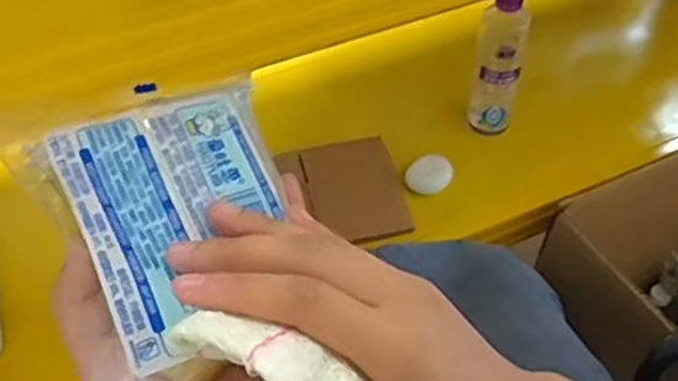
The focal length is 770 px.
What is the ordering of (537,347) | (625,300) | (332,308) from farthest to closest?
(625,300) > (537,347) > (332,308)

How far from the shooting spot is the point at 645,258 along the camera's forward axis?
1045 mm

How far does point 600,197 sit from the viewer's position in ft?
3.395

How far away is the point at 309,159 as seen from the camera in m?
0.924

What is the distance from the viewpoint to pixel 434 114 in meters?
1.139

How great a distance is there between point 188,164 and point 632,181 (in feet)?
2.710

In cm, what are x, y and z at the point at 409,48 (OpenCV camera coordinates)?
(10.0, -20.1, 109.4)

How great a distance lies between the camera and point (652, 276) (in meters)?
1.059

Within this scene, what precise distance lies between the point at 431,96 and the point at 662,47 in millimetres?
358

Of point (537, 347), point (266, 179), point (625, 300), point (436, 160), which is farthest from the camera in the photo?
point (436, 160)

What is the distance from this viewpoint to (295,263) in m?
0.277

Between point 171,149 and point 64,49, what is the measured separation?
0.480m

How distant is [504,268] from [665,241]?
41.4 centimetres

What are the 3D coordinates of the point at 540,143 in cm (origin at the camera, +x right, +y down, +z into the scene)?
(29.7, -6.9, 112.0)

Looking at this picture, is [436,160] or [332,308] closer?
[332,308]

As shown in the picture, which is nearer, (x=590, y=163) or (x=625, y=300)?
(x=625, y=300)

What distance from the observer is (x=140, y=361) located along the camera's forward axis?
0.889ft

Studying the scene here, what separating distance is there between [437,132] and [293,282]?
0.914 metres

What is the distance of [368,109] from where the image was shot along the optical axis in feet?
3.800

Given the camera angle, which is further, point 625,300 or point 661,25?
point 661,25

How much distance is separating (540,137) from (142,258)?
36.14 inches

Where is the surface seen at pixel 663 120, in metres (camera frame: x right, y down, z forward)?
(0.471, -0.103, 1.092)

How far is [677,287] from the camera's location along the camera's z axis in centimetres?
102.9
